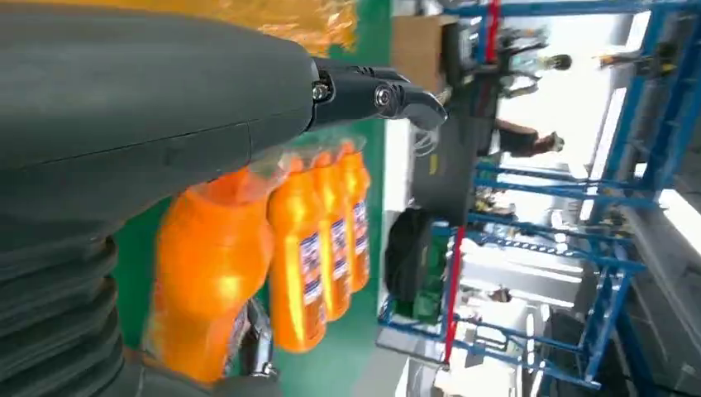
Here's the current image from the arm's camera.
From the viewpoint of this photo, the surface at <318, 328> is 50.8 centimeters away.
